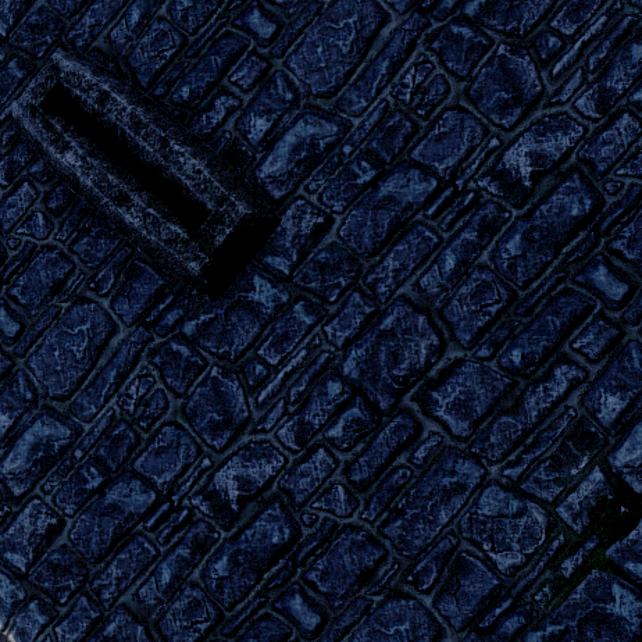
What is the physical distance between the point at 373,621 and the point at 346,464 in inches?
48.2

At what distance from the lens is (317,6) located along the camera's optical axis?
374 cm

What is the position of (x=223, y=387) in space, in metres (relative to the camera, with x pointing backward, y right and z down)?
(-3.74, -0.83, 0.55)

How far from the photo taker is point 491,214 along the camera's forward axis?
3.56m

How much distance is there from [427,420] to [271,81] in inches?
123

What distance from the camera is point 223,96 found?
3802mm

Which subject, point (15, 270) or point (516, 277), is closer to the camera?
point (516, 277)

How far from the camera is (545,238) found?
352 centimetres

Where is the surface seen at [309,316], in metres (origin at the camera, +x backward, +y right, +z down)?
(-3.68, -0.10, -0.04)

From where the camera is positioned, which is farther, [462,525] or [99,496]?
[99,496]

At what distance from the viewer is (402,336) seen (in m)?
3.61

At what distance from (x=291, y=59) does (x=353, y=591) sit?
4.42 meters

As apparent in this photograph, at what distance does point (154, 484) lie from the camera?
378cm

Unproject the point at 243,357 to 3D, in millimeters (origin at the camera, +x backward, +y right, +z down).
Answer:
(-3729, -654, 306)

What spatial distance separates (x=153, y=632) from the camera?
3750mm

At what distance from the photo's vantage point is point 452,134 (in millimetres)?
3605

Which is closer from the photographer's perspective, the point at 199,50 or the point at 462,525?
the point at 462,525

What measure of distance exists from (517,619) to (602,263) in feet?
9.08

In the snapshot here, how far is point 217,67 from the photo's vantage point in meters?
3.81

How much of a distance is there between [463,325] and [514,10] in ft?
8.44

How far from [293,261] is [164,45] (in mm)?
2303
